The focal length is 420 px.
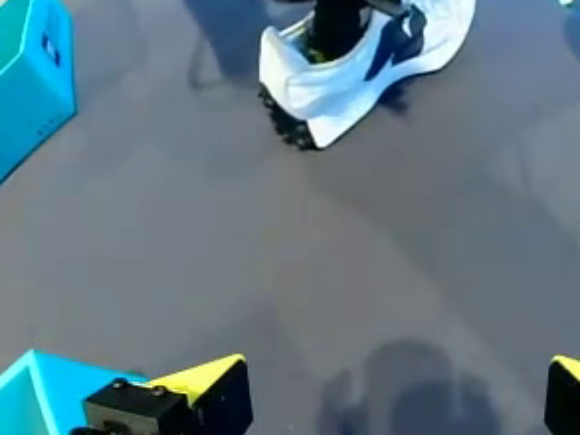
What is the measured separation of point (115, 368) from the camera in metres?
0.38

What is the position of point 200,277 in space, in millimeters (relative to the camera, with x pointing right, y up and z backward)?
(-86, -56, -389)

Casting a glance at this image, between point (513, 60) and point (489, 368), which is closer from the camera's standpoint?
point (489, 368)

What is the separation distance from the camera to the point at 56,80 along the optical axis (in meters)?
0.54

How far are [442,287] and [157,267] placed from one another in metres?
0.27

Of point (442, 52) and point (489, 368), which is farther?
point (442, 52)

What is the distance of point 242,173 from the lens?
42.5cm

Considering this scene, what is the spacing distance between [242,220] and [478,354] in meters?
0.24

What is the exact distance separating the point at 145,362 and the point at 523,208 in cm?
37.8

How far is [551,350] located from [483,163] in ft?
0.60

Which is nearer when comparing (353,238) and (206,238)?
(353,238)

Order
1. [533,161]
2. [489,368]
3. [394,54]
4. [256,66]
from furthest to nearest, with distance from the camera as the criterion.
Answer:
[256,66]
[394,54]
[533,161]
[489,368]

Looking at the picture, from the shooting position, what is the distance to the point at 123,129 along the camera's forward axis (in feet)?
1.69

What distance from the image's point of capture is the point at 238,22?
0.55 m

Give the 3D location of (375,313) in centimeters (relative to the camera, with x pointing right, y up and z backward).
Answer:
(6.7, -7.8, -32.8)

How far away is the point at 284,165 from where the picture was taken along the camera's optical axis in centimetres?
41.5

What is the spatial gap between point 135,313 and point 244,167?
0.18m

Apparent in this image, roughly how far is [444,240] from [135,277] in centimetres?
30.4

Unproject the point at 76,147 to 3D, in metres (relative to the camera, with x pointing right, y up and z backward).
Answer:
(-0.309, 0.092, -0.533)

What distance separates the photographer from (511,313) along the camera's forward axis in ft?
0.96

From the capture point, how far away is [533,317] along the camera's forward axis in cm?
28.6

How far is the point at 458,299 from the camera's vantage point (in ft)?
1.02

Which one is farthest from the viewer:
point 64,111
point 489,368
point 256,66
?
point 64,111
